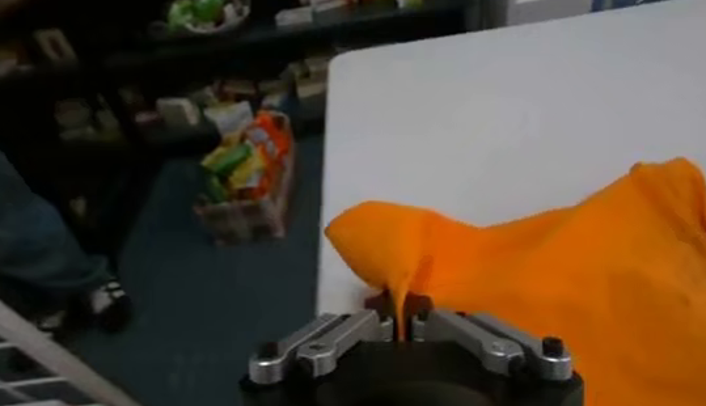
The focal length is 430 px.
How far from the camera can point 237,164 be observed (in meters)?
1.424

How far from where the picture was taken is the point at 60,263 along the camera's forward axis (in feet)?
3.909

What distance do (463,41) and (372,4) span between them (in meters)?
1.183

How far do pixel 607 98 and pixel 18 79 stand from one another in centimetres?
201.7

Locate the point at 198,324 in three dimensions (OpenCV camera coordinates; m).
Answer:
(-0.475, 0.372, 1.352)

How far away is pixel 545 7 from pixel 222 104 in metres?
1.332

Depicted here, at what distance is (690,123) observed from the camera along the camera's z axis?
1.186 ft

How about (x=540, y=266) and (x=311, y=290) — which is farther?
(x=311, y=290)

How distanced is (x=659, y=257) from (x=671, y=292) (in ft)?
0.086

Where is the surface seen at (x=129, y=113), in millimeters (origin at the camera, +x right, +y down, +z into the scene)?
(-858, -344, 1684)

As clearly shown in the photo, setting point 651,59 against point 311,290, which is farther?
point 311,290

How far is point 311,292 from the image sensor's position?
1.375 m

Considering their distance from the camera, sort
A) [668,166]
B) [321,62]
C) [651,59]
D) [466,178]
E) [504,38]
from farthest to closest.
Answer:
[321,62]
[504,38]
[651,59]
[466,178]
[668,166]

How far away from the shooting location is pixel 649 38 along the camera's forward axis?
0.470m

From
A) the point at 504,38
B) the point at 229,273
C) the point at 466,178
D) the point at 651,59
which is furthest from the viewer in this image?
the point at 229,273

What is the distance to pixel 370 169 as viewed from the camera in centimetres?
40.0

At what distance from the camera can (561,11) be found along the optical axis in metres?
1.421

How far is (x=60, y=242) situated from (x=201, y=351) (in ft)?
1.573

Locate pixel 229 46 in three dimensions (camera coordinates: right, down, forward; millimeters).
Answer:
(-442, -563, 1563)

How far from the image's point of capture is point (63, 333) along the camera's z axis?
4.558 feet

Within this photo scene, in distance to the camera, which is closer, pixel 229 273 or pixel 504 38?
pixel 504 38

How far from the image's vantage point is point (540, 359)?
0.508ft

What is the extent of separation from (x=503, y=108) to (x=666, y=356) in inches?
10.46
